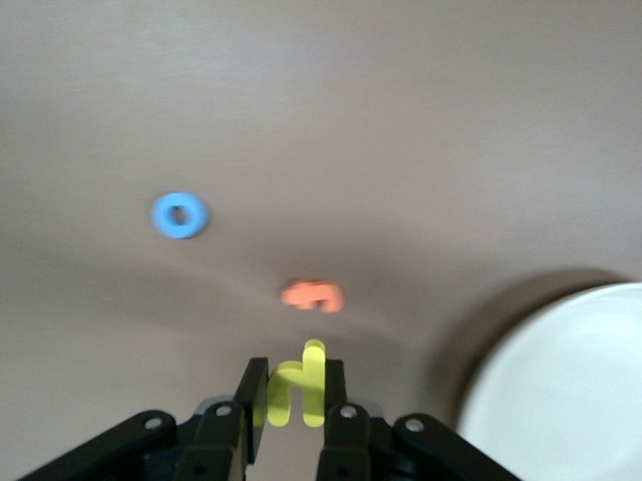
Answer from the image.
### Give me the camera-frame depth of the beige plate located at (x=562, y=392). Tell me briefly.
The depth is 0.258 metres.

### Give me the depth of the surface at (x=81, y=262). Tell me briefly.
The depth is 0.218 metres.

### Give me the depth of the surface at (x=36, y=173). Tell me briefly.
The depth is 0.205 metres.

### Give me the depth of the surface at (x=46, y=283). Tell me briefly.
The depth is 0.219 metres.

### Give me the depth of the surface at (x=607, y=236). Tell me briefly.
The depth is 0.241 metres.

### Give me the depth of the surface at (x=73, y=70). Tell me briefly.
The depth is 0.196 metres.

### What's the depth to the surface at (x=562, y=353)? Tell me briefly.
Roughly 0.251 metres.

